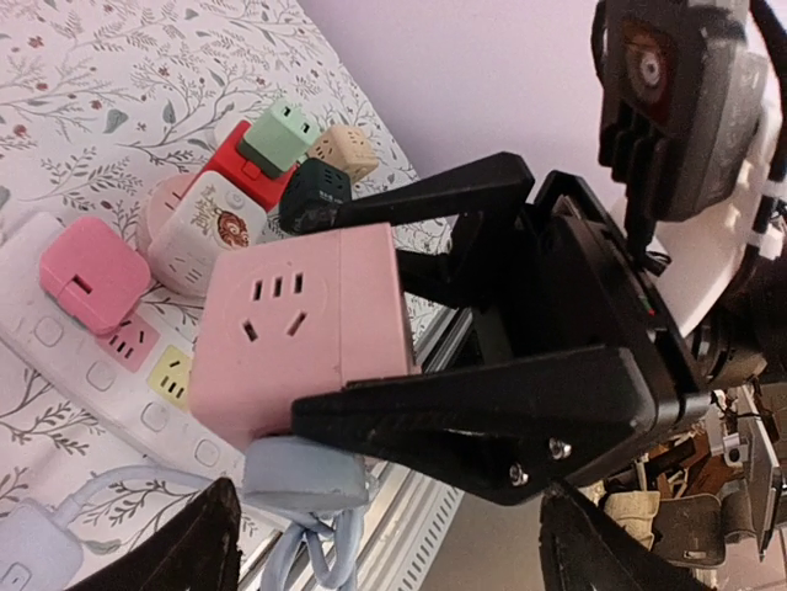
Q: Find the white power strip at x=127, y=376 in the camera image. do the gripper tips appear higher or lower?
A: lower
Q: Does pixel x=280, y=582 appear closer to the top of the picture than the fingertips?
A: nope
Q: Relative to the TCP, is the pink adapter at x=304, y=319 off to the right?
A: nope
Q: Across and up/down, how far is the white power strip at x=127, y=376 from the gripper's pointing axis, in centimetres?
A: 16.1 cm left / 5.3 cm down
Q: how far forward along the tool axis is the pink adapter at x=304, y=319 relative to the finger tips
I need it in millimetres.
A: 32 mm
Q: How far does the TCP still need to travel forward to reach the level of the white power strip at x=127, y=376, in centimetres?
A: 11.3 cm
